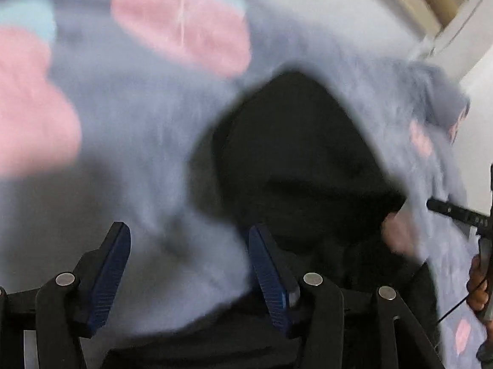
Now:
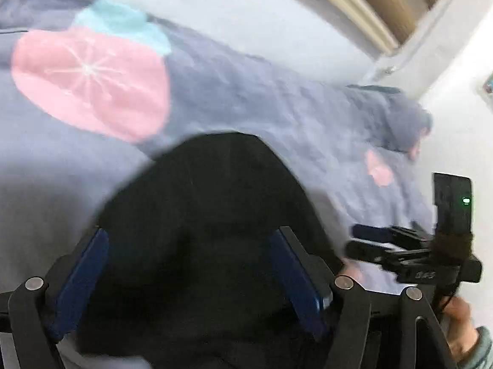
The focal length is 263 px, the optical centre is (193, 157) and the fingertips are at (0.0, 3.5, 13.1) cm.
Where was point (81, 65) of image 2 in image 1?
[173, 13]
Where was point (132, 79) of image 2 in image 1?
[219, 28]
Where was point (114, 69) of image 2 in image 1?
[202, 19]
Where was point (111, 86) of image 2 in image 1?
[202, 32]
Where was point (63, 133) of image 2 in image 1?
[165, 62]
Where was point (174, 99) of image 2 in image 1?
[255, 48]
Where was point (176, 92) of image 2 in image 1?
[256, 43]
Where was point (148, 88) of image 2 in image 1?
[233, 37]
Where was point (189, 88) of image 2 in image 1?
[266, 41]
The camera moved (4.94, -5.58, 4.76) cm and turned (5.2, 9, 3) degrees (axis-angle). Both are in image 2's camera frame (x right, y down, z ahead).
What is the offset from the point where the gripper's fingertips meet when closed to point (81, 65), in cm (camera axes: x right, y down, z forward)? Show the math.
Same point in image 1: (173, 13)
Lens distortion: too large to triangulate
Depth by eye ≈ 28.2 cm
Right of the camera ≈ -13.5 cm
Down from the camera ≈ -11.1 cm
From the fingertips = (right, down, depth) − fingertips = (-13.5, -11.1, 28.2) − (0.0, 3.5, 13.1) = (-13.5, -14.6, 15.1) cm
Would closing now pinch that exact spot? no
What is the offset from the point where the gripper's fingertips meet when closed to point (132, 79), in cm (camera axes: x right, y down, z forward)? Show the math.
Same point in image 1: (219, 28)
Lens distortion: too large to triangulate
Depth by eye ≈ 30.8 cm
Right of the camera ≈ -7.5 cm
Down from the camera ≈ -9.7 cm
From the fingertips = (right, down, depth) − fingertips = (-7.5, -9.7, 30.8) − (0.0, 3.5, 13.1) = (-7.5, -13.2, 17.7) cm
Would closing now pinch that exact spot? no
